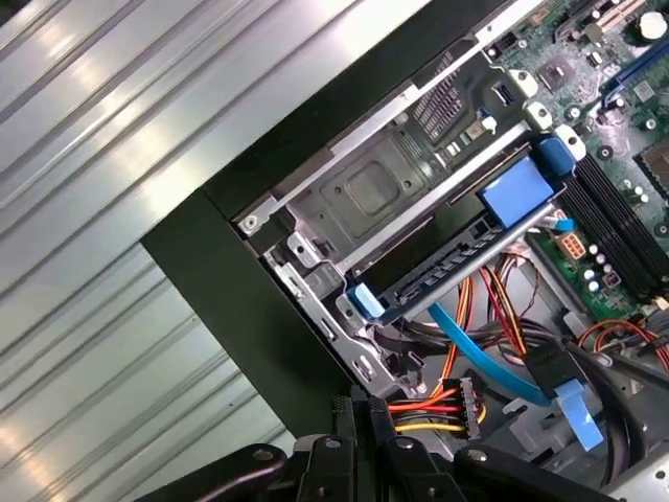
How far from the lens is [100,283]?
355 mm

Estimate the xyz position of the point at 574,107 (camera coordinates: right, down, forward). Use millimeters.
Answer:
(184, -115, 315)

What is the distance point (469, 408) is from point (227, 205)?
13.3 cm

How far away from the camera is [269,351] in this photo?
0.571 ft

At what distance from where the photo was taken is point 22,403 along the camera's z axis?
0.36 m

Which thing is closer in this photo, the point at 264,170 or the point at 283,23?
the point at 264,170

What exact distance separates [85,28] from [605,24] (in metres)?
0.41

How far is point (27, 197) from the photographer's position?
0.35m

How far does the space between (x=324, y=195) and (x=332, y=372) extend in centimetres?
19.2

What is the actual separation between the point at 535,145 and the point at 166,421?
1.151 ft

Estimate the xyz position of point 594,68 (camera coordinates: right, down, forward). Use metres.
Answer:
(0.198, -0.144, 0.312)

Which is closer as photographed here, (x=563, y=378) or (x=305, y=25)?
(x=563, y=378)

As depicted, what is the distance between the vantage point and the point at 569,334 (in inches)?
13.12

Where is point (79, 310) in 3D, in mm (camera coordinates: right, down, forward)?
(-222, 47, 356)

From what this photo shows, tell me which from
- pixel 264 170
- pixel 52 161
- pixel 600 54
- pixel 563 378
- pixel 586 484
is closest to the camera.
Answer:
pixel 563 378

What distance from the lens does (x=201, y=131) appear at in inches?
13.59

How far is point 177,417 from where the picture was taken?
357mm

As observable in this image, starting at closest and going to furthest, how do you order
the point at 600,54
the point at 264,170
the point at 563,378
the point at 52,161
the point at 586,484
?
the point at 563,378 < the point at 264,170 < the point at 586,484 < the point at 600,54 < the point at 52,161

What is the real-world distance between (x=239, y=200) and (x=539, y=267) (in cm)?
26.1

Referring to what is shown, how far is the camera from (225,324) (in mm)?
174

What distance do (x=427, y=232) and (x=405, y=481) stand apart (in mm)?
121

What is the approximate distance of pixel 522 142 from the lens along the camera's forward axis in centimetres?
18.5

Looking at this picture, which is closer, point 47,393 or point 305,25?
point 305,25
